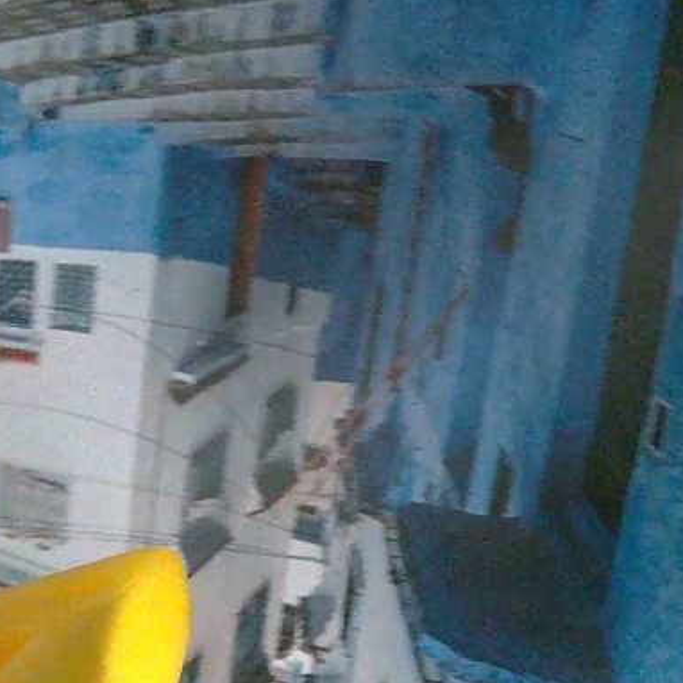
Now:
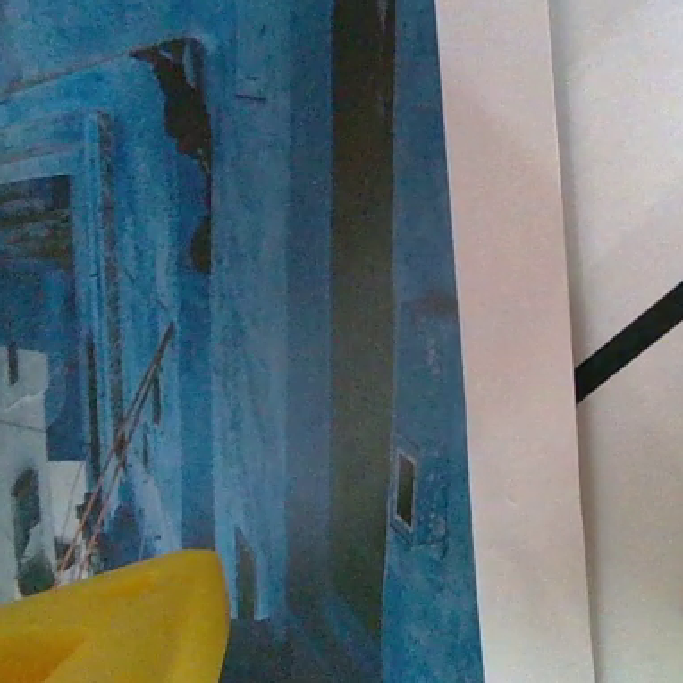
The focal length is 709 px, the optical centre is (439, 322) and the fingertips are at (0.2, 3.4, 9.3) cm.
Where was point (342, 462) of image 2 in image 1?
[606, 403]
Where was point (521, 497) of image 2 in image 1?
out of view
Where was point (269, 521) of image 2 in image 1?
[532, 443]
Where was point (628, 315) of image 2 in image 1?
out of view
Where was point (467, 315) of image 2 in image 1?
out of view
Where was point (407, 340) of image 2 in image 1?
[677, 322]
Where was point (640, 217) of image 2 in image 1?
out of view
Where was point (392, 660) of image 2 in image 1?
[625, 550]
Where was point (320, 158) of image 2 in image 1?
[625, 188]
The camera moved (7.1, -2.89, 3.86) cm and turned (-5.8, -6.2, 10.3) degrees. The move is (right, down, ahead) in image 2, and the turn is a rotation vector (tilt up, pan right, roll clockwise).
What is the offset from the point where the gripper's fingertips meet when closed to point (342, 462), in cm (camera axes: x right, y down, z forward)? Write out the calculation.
In image 1: (606, 403)
Lens distortion: small
With the camera's turn undone = (606, 403) rotated by (5.8, 6.2, -10.3) degrees = (694, 294)
Parallax in x = 694 − 342 = 352 px
Pixels from centre = 694 − 439 = 255 px
Depth = (focal length × move right − pixels from centre × move ahead) / parallax = (709 × 7.1 − 255 × 3.86) / 352 = (5033.9 − 984.3) / 352 = 4049.6 / 352 = 11.5 cm
Right of the camera = (x − centre x) × depth / focal length = (342 − 439) × 11.5 / 709 = -1.6 cm
Down from the camera = (y − centre y) × depth / focal length = (462 − 322) × 11.5 / 709 = 2.3 cm
Offset = (right, down, depth) − fingertips = (-1.6, 2.3, 11.5) − (0.2, 3.4, 9.3) = (-1.8, -1.1, 2.2) cm
Would closing now pinch that exact spot? no
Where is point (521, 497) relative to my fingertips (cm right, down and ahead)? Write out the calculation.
In image 1: out of view, so can't triangulate
Depth ≈ 10.2 cm
Right of the camera = (x − centre x) × depth / focal length = (521 − 439) × 10.2 / 709 = 1.2 cm
Down from the camera = (y − centre y) × depth / focal length = (497 − 322) × 10.2 / 709 = 2.5 cm
Offset = (right, down, depth) − fingertips = (1.2, 2.5, 10.2) − (0.2, 3.4, 9.3) = (1.0, -0.9, 0.9) cm
Would closing now pinch that exact spot? maybe
